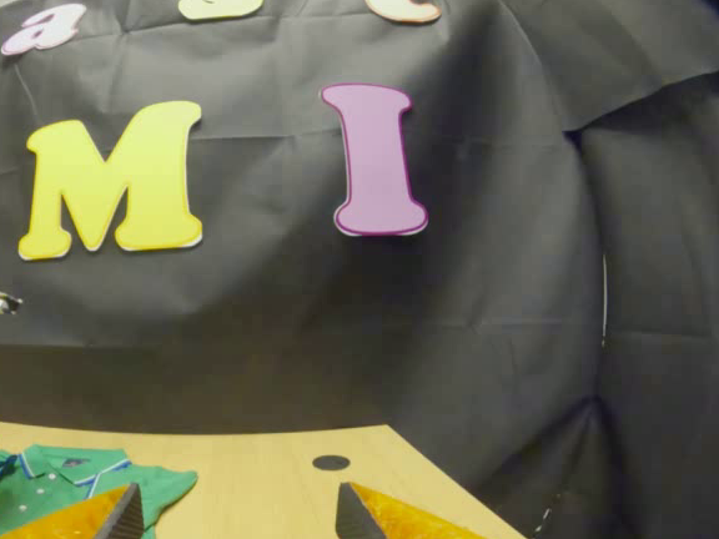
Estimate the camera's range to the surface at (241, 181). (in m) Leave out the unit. 0.607
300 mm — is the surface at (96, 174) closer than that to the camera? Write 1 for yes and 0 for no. 0
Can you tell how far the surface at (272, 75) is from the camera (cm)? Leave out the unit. 66.4
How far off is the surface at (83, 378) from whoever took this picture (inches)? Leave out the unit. 20.1
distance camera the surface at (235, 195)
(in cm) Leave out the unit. 60.1
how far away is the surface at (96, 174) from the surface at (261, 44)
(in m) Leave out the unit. 0.443
